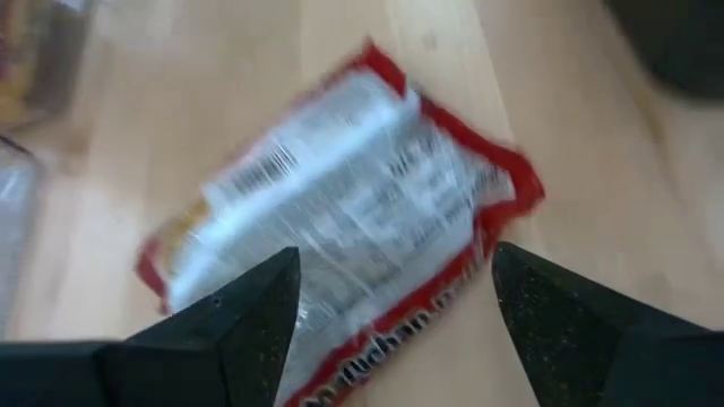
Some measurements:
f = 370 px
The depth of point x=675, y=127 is 137 millimeters.
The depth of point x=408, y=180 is 129 millimeters.
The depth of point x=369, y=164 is 133 millimeters.
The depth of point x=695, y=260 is 120 millimeters.
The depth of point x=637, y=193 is 132 millimeters.
